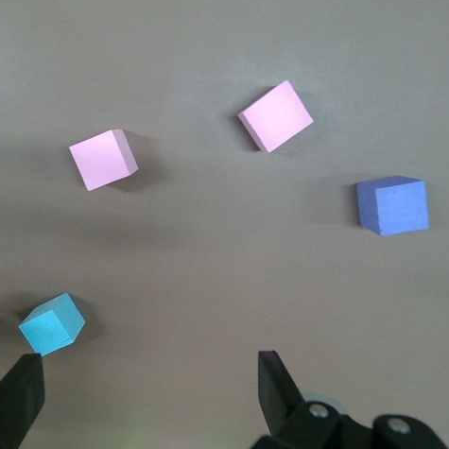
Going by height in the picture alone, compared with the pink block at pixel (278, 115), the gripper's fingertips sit lower.
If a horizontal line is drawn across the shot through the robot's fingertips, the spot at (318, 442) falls below it.
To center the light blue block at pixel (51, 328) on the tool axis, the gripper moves 6.4 in left and 5.1 in down.
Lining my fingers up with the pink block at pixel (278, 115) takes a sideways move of 5.3 in right.
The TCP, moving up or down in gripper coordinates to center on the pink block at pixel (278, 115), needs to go 6.1 in up.
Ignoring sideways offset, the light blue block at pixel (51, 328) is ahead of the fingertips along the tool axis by 13.5 in.
